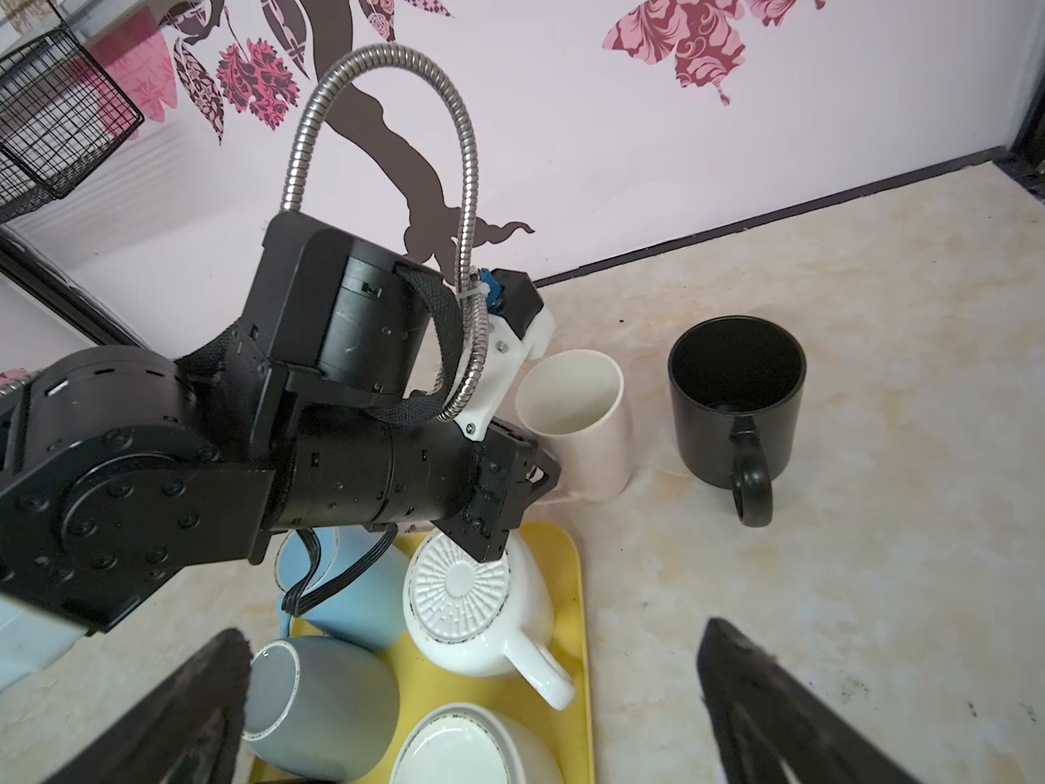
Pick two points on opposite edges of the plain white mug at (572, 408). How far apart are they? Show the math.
Physical span ~ 11.5 cm
Opposite edges: (561, 352), (591, 501)
Span in the image = sqrt((591 - 561)**2 + (501 - 352)**2) = 152 px
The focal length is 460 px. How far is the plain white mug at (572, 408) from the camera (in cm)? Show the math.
Depth = focal length * physical span / span in the image = 460 * 11.5 / 152 = 34.8 cm
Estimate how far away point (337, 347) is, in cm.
16.7
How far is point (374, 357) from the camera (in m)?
0.172
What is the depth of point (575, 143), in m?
0.513
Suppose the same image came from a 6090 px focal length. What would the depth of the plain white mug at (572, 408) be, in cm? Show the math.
Depth = focal length * physical span / span in the image = 6090 * 11.5 / 152 = 460.8 cm
